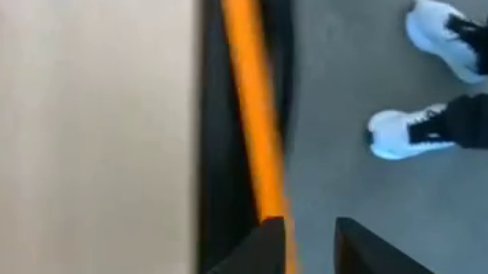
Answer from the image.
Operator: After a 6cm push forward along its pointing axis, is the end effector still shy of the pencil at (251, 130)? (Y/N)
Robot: N
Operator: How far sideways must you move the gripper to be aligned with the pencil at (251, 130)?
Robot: 17mm to the left, more or less.
